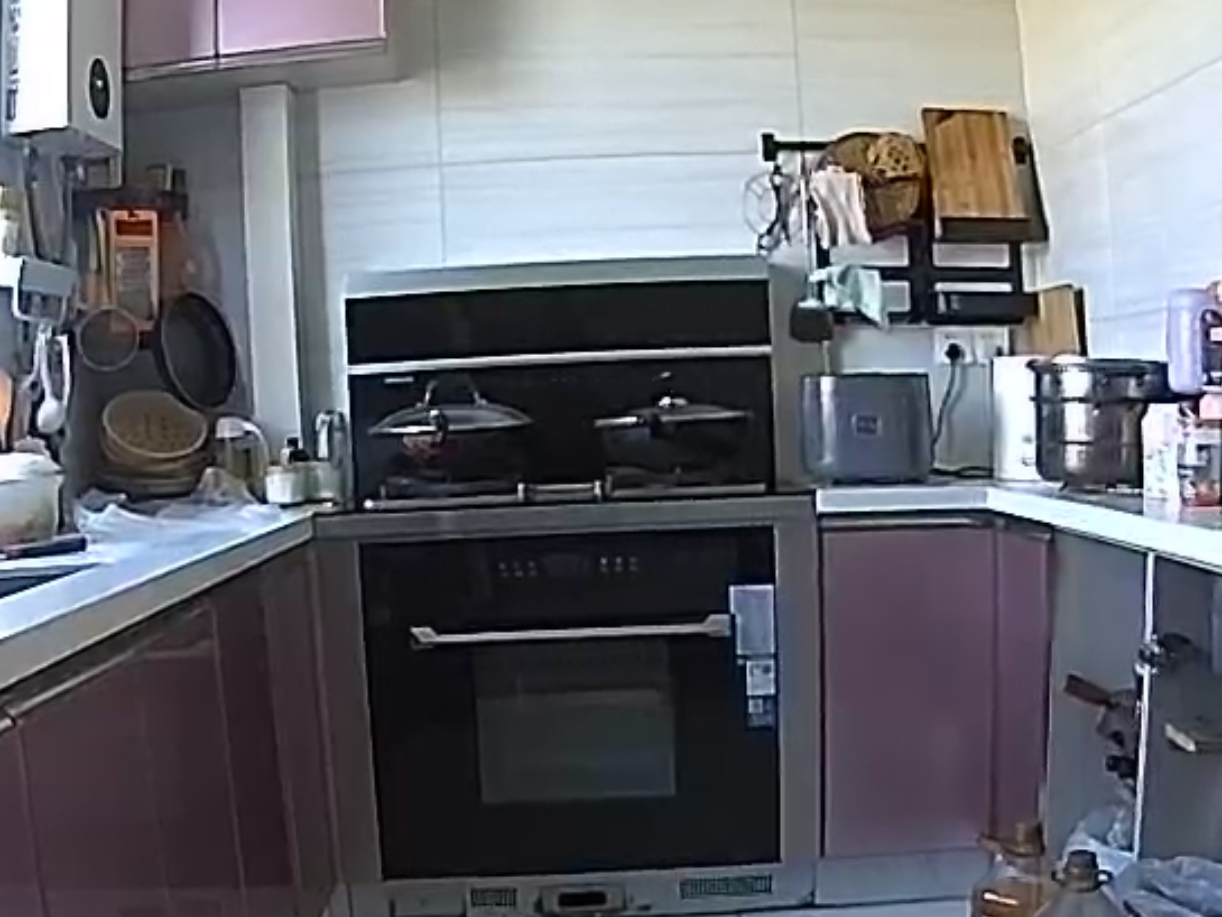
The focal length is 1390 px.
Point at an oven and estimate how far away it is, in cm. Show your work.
Position in the image: (579, 689)
Edges: (339, 718), (814, 700)
Size in the image = √((814 − 339)² + (718 − 700)²) = 475 px
True size ≈ 85.7 cm
Distance = focal length × true size ÷ size in the image = 1390 × 85.7 ÷ 475 = 250.8 cm
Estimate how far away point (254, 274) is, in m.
2.82
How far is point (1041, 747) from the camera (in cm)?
237.5
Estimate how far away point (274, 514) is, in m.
2.39
